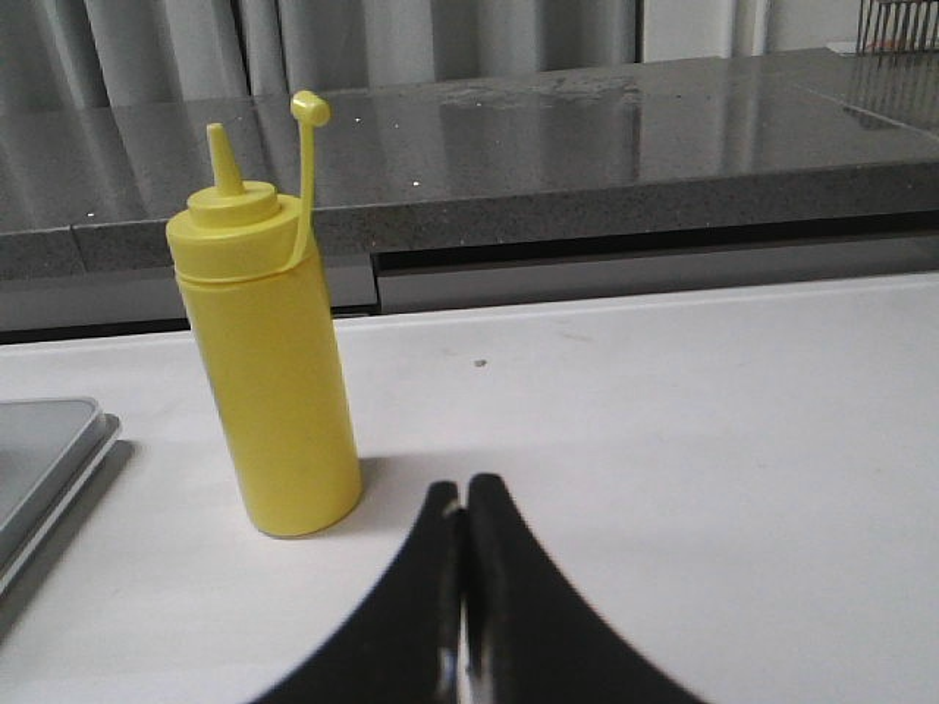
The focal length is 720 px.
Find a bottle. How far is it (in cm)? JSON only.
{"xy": [242, 245], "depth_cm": 30.0}
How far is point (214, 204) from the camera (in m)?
0.305
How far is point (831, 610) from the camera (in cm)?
30.8
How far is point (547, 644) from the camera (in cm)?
7.0
